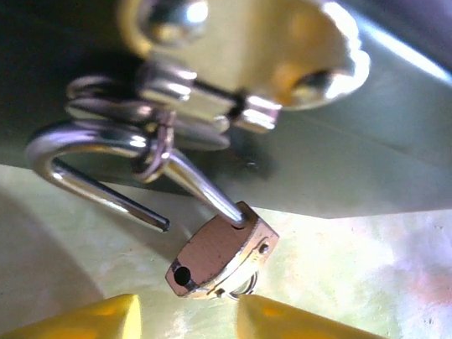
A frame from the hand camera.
Operator: Compute the up-down displacement of the padlock from the gripper's pointing axis in the end effector's frame. Measure in centimetres.
Robot: Up 1.1 centimeters.
Operator: How far must the arm move sideways so the gripper is aligned with the padlock in centimetres?
Robot: Right 0.9 centimeters.
